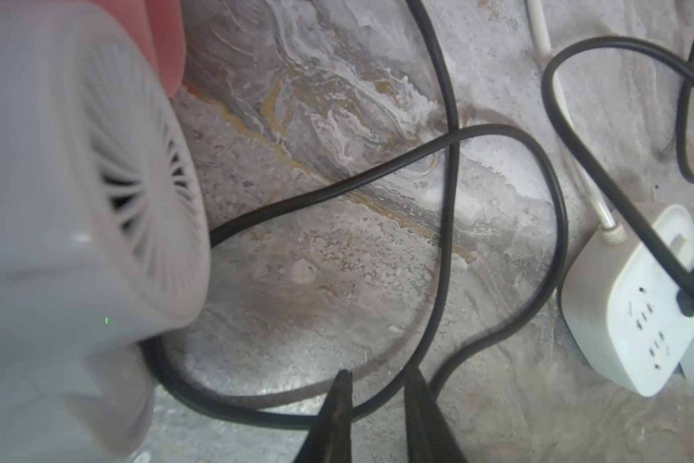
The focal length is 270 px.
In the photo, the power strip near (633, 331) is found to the right of the gripper.
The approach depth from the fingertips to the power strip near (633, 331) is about 50 mm.
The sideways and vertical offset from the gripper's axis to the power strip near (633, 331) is 145 mm right and 31 mm down.
